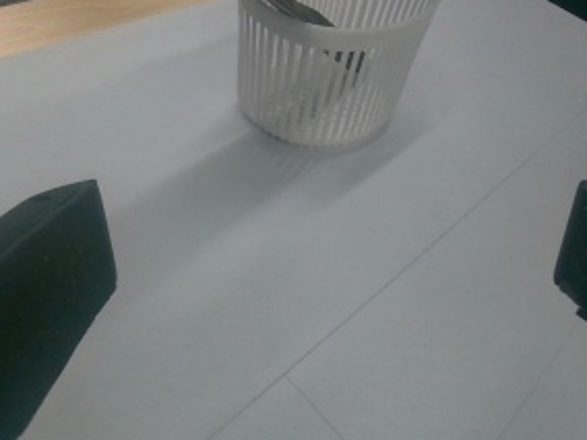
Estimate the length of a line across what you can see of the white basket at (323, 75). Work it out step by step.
Real span ≈ 10.9 cm
Edge pixels: (238, 68), (408, 68)
Apparent span = 408 - 238 = 170 px
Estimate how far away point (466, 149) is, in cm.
34.3
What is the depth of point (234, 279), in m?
0.24
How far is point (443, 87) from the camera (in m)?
0.39
